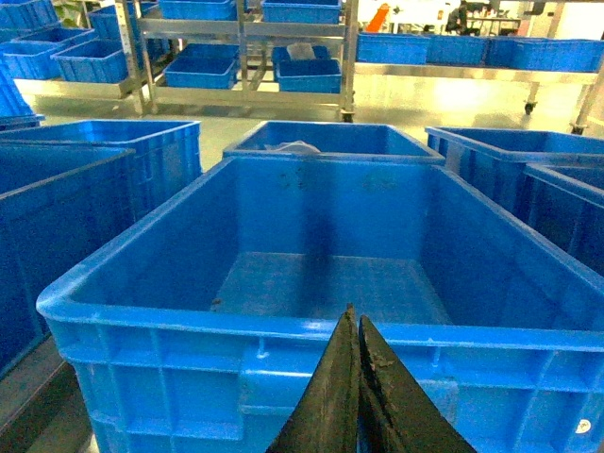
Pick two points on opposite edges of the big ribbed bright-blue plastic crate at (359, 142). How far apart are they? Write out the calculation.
Real size: about 34.5 cm
Endpoints: (242, 138), (423, 145)
Apparent size = sqrt((423 - 242)^2 + (145 - 138)^2) = 181 px
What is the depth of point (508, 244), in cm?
32.8
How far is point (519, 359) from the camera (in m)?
0.181
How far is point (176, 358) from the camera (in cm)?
18.6
